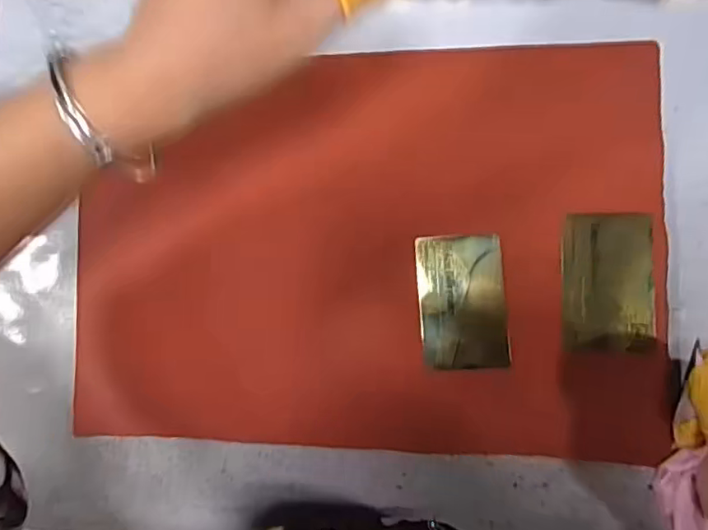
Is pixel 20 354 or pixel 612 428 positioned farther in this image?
pixel 20 354

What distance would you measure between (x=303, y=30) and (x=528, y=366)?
23.9 centimetres

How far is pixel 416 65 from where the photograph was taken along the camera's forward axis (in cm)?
37.7

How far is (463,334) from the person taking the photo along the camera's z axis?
0.348 metres

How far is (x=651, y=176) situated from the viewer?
35.0 centimetres

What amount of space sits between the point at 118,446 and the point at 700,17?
480 millimetres

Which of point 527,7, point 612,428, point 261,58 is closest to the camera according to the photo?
point 261,58

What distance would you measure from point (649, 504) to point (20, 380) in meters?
0.439

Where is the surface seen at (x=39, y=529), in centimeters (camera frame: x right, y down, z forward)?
(-21.7, 18.3, 36.9)

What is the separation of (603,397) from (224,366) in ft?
0.788

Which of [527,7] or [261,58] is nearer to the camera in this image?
[261,58]

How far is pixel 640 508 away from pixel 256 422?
243 mm

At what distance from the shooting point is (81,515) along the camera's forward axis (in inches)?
14.61

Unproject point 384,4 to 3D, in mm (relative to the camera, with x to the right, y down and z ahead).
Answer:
(21, -176, 372)

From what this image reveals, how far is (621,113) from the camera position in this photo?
358mm

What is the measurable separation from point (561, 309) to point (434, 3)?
0.727 feet

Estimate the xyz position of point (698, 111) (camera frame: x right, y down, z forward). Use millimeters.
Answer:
(219, -98, 355)

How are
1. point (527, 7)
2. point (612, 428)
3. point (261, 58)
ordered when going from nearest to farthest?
1. point (261, 58)
2. point (612, 428)
3. point (527, 7)

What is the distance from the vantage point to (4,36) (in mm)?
409

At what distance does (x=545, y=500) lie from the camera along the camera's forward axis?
1.133 ft

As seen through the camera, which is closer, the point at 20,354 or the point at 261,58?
the point at 261,58

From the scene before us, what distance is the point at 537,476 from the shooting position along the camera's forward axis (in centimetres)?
34.7

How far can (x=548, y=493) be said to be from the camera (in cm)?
34.5
